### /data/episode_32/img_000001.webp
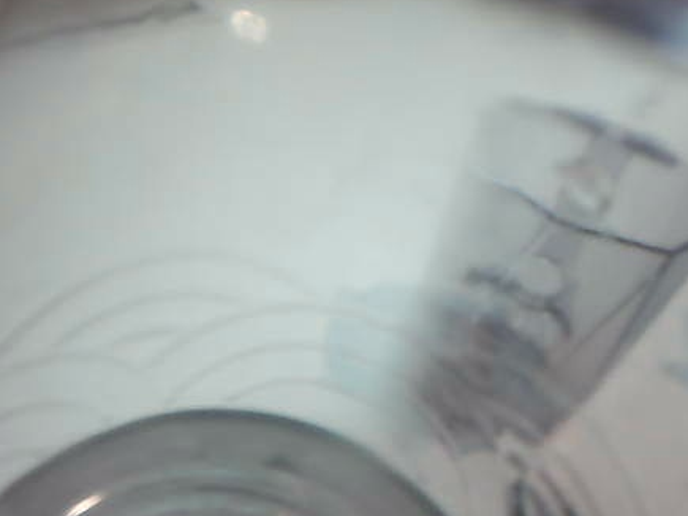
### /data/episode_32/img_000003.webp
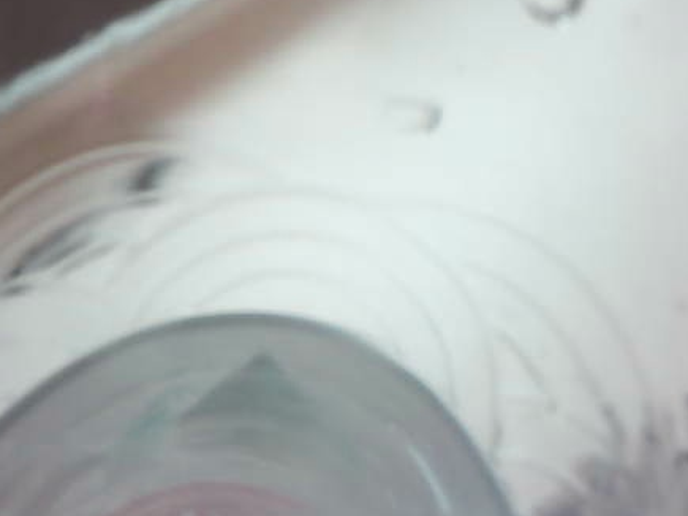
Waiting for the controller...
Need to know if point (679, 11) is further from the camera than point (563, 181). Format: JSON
{"result": true}
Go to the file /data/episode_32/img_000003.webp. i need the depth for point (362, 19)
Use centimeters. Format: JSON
{"result_cm": 54.3}
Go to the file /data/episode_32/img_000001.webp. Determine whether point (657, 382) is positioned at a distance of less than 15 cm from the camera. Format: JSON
{"result": false}
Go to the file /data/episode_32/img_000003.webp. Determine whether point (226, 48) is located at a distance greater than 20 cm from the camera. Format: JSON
{"result": true}
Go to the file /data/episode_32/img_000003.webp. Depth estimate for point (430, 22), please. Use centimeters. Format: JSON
{"result_cm": 53.5}
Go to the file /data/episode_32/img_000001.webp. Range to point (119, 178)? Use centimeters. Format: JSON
{"result_cm": 36.1}
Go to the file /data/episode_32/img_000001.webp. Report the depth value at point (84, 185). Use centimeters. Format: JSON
{"result_cm": 35.1}
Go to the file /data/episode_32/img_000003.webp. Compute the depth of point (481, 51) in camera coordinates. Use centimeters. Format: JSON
{"result_cm": 50.8}
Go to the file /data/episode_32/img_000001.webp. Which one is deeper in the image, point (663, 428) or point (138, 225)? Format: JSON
{"result": "point (138, 225)"}
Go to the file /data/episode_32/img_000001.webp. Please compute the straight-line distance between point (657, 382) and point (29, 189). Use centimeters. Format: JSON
{"result_cm": 29.3}
